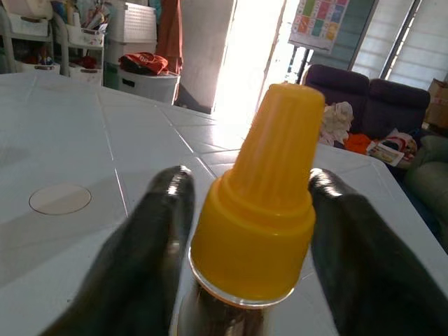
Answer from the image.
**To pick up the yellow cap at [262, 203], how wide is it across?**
0.9 inches

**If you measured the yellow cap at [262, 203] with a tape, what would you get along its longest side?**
2.1 inches

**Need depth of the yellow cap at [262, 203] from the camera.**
2.5 inches

